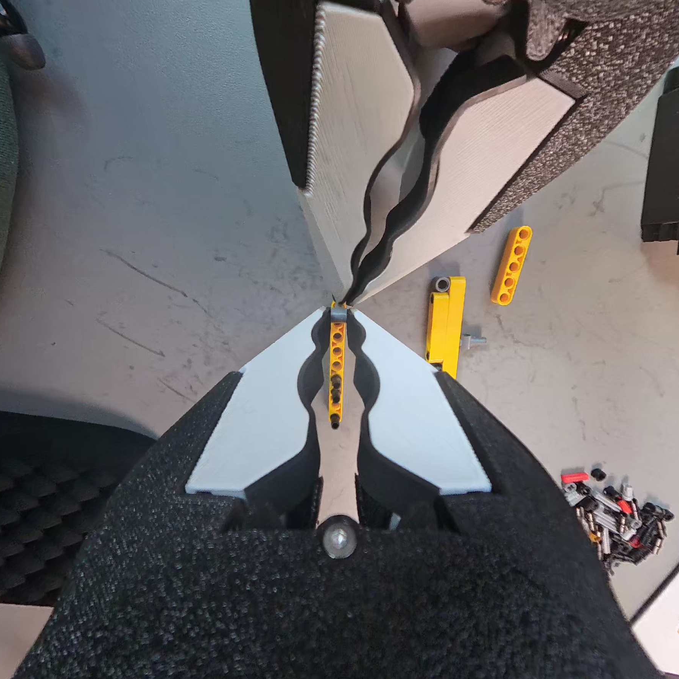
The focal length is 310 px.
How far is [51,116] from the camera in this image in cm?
13.9

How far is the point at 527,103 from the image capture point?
7.2 cm

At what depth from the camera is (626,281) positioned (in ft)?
0.55

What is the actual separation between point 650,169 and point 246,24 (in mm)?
200

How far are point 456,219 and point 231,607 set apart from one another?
0.11 meters

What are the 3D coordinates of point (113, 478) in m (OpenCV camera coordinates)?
(-0.124, 0.076, 0.170)

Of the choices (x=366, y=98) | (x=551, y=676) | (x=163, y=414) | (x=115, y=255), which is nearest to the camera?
(x=551, y=676)

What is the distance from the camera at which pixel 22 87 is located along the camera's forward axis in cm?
13.5

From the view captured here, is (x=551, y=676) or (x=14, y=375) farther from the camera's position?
(x=14, y=375)

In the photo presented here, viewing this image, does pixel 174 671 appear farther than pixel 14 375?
No

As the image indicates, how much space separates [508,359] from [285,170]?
15.8cm

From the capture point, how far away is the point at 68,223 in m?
0.15

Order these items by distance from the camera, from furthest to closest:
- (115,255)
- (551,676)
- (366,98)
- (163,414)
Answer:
(163,414)
(115,255)
(366,98)
(551,676)

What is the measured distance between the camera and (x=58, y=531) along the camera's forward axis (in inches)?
7.00

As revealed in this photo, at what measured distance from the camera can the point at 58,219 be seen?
15.0 cm

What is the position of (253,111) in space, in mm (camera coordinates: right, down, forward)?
(-39, -104, 140)

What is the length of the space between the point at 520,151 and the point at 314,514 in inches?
8.37

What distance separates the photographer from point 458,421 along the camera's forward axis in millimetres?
78

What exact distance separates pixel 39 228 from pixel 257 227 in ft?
0.34

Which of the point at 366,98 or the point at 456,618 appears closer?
the point at 456,618

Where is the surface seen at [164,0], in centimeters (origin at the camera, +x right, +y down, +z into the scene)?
(-7.2, -14.1, 12.8)

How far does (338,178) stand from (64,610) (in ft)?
0.35

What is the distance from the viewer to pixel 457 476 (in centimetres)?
6.5
